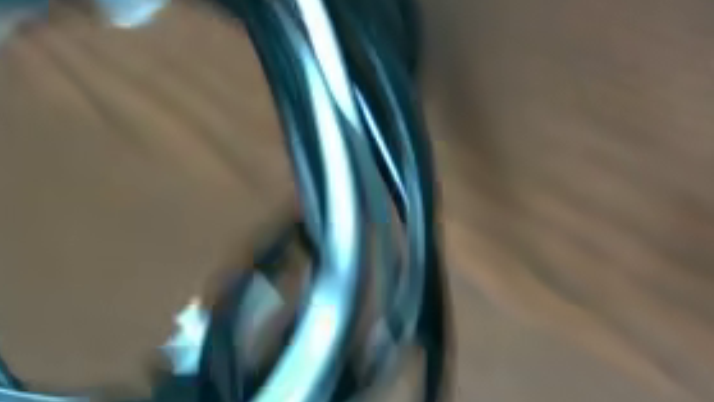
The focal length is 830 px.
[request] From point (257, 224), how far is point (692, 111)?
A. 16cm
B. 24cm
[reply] A.
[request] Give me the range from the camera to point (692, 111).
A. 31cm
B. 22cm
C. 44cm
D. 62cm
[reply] A.
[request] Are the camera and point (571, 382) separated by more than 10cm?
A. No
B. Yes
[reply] B.
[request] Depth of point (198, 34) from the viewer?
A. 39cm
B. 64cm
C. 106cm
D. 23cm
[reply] A.
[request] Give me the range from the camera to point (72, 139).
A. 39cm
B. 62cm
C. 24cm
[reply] A.
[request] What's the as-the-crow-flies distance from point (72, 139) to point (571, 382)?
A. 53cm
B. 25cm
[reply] B.
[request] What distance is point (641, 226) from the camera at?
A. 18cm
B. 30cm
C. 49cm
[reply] B.
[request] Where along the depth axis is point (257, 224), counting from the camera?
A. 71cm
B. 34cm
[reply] B.
